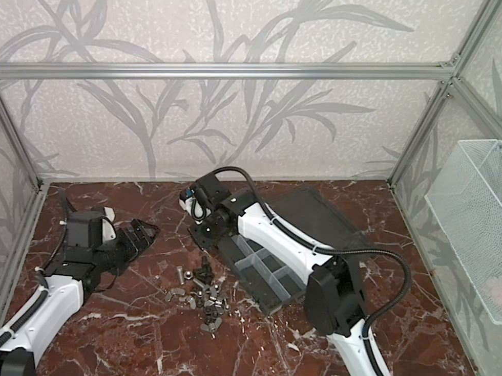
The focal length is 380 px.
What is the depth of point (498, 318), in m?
0.719
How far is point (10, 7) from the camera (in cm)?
86.1
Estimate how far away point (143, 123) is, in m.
1.120
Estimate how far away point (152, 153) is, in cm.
120.9
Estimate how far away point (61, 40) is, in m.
0.925
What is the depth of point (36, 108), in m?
1.068
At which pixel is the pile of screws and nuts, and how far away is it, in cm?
(200, 292), 96.9 cm
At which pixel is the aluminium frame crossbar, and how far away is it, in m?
(14, 69), 0.962 m
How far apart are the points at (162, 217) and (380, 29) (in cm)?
75.5
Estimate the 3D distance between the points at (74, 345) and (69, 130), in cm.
62.0
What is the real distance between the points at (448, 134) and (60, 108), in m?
1.079
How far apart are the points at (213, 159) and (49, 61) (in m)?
0.546
